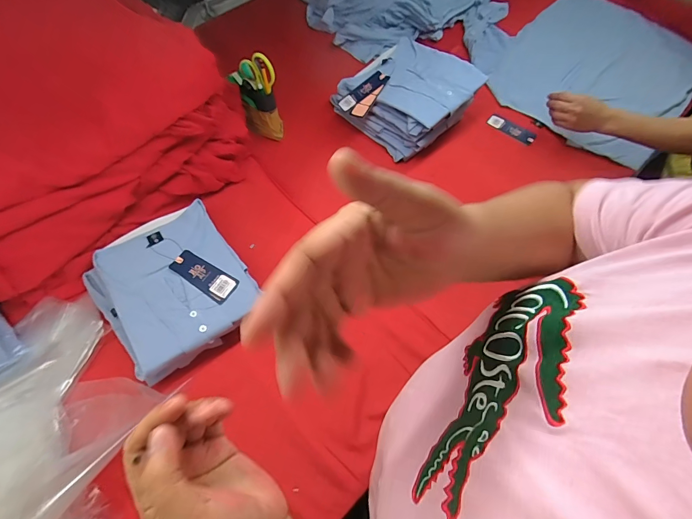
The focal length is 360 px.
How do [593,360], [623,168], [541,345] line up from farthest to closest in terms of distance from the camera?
1. [623,168]
2. [541,345]
3. [593,360]

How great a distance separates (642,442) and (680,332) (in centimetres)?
6.5

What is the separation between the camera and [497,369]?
0.288 meters

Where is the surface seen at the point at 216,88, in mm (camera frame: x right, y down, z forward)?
(-241, -318, 664)

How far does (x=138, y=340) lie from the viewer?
0.583m

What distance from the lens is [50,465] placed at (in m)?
0.520

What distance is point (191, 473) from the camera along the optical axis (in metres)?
0.276

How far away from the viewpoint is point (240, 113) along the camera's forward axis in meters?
0.797

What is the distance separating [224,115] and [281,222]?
0.243 m

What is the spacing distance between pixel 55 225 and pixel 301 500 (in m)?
0.612

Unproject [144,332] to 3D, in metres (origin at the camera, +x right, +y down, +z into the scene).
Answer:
(-0.327, 0.117, 0.588)

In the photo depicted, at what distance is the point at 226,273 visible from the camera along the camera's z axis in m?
0.645

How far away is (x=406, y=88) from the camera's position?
2.666ft

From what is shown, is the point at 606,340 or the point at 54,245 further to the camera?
the point at 54,245

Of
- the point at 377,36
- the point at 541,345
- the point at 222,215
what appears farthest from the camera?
the point at 377,36

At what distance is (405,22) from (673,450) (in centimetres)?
115.4

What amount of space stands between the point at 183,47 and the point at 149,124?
14.3 cm

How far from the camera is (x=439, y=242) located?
216mm

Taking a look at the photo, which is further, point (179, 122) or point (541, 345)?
point (179, 122)

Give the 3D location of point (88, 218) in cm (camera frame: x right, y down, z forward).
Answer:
(-46.7, -7.4, 65.2)

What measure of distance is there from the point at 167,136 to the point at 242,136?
0.174 meters

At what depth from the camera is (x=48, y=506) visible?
1.532 feet

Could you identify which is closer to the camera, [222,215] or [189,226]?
[189,226]
